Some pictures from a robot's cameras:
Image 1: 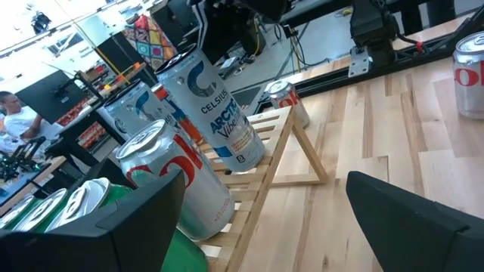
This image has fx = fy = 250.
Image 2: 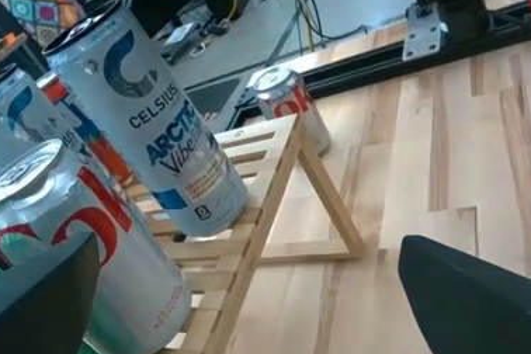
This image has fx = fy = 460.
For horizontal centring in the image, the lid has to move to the right.
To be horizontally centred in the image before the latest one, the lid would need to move right.
